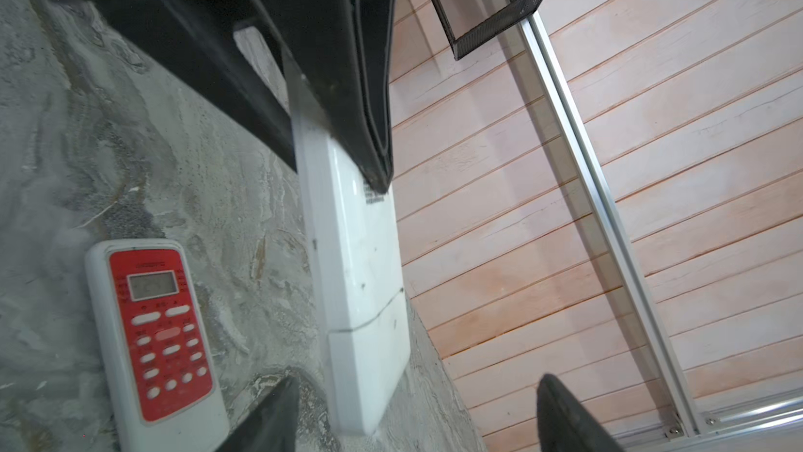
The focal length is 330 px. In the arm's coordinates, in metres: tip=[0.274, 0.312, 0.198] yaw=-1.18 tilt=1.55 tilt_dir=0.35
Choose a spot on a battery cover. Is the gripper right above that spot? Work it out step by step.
Battery cover: at (372, 371)
Spot straight below the gripper: below the image
Offset right in the image ~ -0.001 m
Offset up in the image ~ 0.012 m
Image right, in the arm's axes = (cos(yaw), sin(yaw)) = (cos(-1.18), sin(-1.18)) = (0.381, -0.925)
Image up, in the arm's axes = (-sin(yaw), cos(yaw)) = (0.925, 0.381)
Move = offset right * image right + offset up * image up = -0.001 * (0.381, -0.925) + 0.012 * (0.925, 0.381) = (0.011, 0.005) m
Target = tip + move = (0.274, 0.312) + (0.011, 0.005) = (0.285, 0.317) m
Distance to move = sqrt(0.011**2 + 0.005**2) = 0.012 m
Lined up (within 0.02 m)? 0.012 < 0.02, so yes
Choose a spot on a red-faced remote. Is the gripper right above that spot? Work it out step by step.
Red-faced remote: at (156, 336)
Spot straight below the gripper: below the image
Offset right in the image ~ -0.026 m
Offset up in the image ~ 0.079 m
Image right, in the arm's axes = (cos(yaw), sin(yaw)) = (cos(-1.18), sin(-1.18)) = (0.381, -0.925)
Image up, in the arm's axes = (-sin(yaw), cos(yaw)) = (0.925, 0.381)
Move = offset right * image right + offset up * image up = -0.026 * (0.381, -0.925) + 0.079 * (0.925, 0.381) = (0.063, 0.054) m
Target = tip + move = (0.274, 0.312) + (0.063, 0.054) = (0.337, 0.366) m
Distance to move = sqrt(0.063**2 + 0.054**2) = 0.083 m
Lined up (within 0.02 m)? 0.083 >= 0.02, so no
